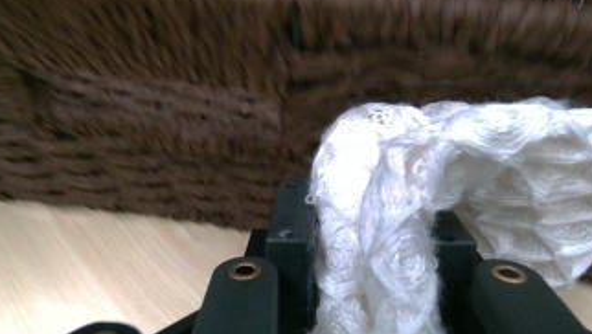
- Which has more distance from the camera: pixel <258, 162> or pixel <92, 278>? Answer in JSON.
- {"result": "pixel <92, 278>"}
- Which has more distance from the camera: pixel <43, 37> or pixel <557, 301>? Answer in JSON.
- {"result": "pixel <43, 37>"}
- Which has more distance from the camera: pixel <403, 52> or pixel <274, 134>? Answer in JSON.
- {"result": "pixel <274, 134>"}
